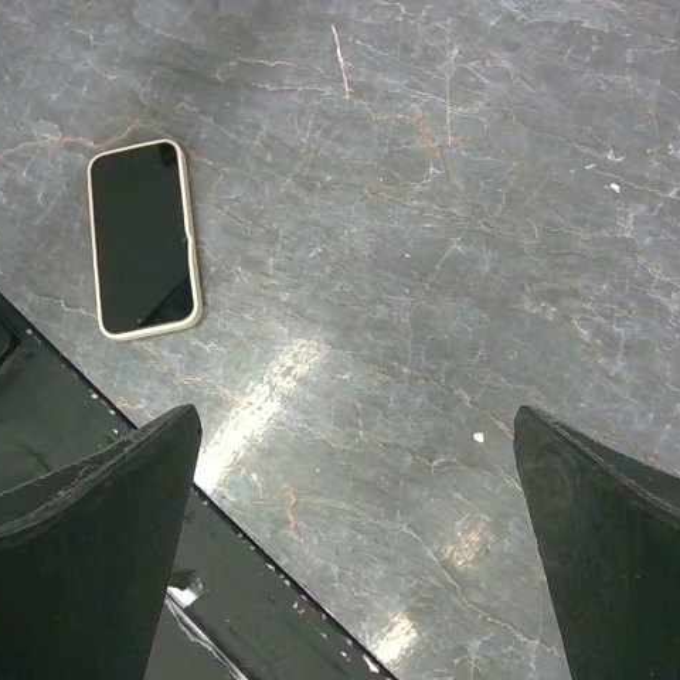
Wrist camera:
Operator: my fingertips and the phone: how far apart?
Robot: 33.4 cm.
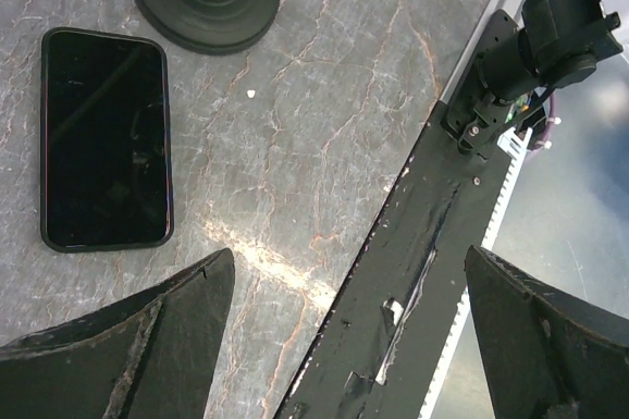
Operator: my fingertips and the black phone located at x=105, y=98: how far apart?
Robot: 23.4 cm.
